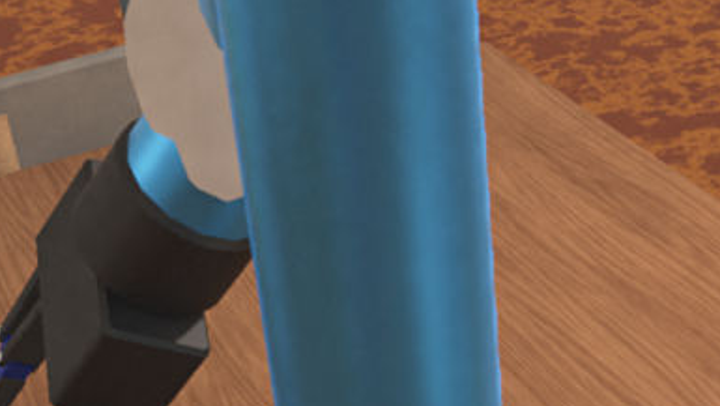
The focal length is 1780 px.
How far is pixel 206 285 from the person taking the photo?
0.680 m

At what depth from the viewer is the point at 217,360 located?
1341mm

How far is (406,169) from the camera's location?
42.5 cm

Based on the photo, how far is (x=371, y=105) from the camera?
0.415m

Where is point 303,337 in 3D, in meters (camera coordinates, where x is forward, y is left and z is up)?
(0.453, 0.014, -0.034)

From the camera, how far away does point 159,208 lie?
658 mm

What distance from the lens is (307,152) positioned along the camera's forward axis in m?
0.424

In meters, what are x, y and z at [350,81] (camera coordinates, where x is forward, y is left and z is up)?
(0.412, 0.002, 0.028)

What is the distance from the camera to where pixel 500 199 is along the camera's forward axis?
1.519 metres

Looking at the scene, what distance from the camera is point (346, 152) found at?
0.421m

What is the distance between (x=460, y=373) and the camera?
461 millimetres
